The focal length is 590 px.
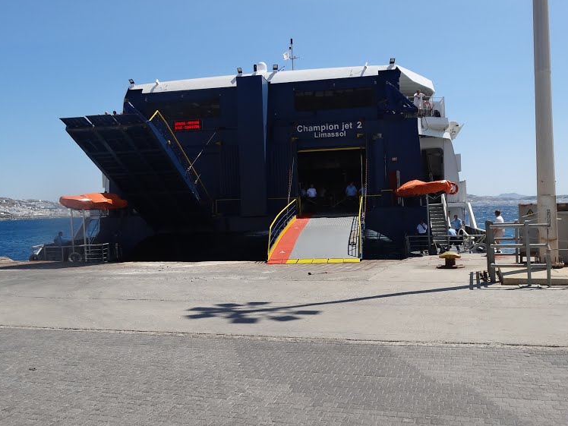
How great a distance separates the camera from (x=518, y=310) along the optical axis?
9459 mm

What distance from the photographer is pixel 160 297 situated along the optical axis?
1190 cm

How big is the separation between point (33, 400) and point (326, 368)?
2988 millimetres

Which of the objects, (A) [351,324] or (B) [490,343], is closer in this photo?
(B) [490,343]

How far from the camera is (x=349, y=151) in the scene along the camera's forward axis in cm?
2763

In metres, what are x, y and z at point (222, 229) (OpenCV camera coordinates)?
(-2.46, 0.66, 23.47)

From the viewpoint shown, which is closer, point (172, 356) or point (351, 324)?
point (172, 356)

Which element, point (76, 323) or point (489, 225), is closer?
point (76, 323)

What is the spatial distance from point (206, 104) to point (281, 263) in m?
9.06

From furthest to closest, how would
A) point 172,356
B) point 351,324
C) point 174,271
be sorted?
point 174,271 > point 351,324 > point 172,356

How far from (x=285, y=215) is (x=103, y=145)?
7.43 meters

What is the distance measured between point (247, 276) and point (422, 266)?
511 centimetres

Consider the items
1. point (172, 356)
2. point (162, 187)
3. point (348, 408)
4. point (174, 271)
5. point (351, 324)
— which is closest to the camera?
point (348, 408)

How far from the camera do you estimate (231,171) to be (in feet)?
78.3

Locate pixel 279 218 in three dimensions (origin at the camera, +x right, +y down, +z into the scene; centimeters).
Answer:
(-17, 20, 2287)

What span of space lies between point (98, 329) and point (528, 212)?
1229 cm

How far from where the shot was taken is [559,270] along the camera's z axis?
1377 centimetres

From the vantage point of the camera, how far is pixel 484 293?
37.2 feet

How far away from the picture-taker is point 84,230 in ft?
72.9

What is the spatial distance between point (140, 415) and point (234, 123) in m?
19.5

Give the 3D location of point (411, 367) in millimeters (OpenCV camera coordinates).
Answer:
(1372, 1664, 6446)

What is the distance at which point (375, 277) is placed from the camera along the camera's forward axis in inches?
564

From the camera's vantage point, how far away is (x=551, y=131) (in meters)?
12.8
